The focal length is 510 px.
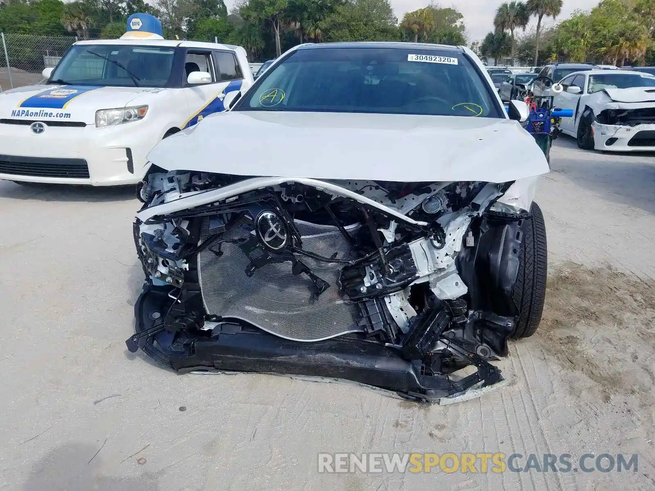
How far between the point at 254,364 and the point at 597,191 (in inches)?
229

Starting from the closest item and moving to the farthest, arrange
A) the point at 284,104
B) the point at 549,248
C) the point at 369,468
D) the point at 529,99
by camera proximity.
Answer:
the point at 369,468
the point at 284,104
the point at 549,248
the point at 529,99

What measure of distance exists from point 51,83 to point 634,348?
269 inches

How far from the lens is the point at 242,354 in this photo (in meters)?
2.56

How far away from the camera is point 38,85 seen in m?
6.37

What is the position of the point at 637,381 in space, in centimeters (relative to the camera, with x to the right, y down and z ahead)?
(169, 75, 276)

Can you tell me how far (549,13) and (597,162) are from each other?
47.2 metres

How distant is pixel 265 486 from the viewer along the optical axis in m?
2.08

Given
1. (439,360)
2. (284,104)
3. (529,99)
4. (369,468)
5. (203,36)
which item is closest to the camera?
(369,468)

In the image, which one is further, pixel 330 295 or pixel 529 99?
pixel 529 99

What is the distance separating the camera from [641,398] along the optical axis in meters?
2.62

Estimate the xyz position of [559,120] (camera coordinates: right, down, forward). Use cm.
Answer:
(369, -199, 802)

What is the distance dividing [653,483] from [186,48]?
6561mm

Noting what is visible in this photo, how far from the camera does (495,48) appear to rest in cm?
5328

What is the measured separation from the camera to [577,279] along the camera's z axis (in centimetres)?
402

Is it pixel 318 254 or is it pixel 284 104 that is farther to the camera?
pixel 284 104

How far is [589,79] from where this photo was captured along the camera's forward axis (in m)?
10.2

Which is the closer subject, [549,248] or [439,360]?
[439,360]

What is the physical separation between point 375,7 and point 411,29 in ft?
34.2

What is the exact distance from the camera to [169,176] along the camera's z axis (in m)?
2.75

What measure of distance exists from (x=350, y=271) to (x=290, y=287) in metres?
0.32

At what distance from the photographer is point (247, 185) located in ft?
7.23

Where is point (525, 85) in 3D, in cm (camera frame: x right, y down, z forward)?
(365, -295, 929)
